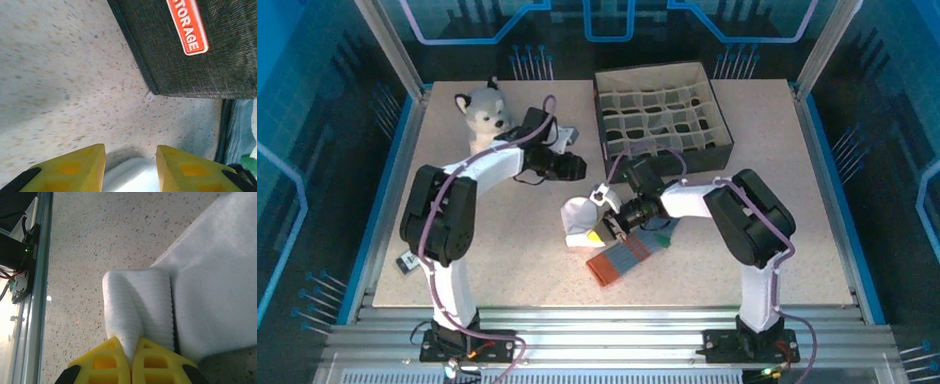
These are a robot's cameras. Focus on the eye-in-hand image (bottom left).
### How much space is there between your fingertips and the white sock at pixel (201,288)? Roughly is fine.
2 inches away.

